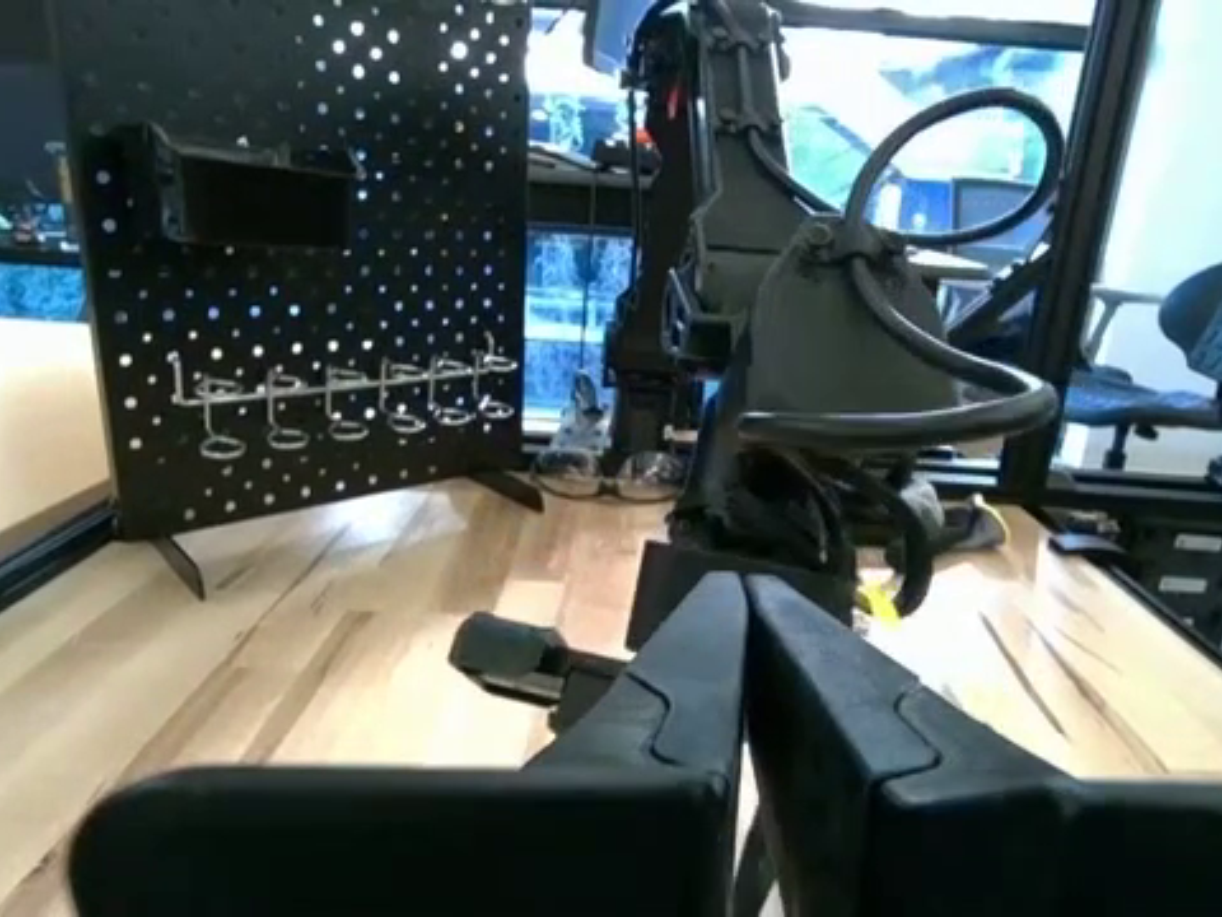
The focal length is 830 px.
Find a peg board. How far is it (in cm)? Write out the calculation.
Location: (385, 80)
Edges: (85, 268), (523, 268)
Size in the image = 523 − 85 = 438 px
True size ≈ 28.3 cm
Distance from the camera = focal length × true size / size in the image = 830 × 28.3 / 438 = 53.6 cm
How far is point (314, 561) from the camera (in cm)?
55.1
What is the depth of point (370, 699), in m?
0.409
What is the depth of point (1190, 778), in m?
0.396
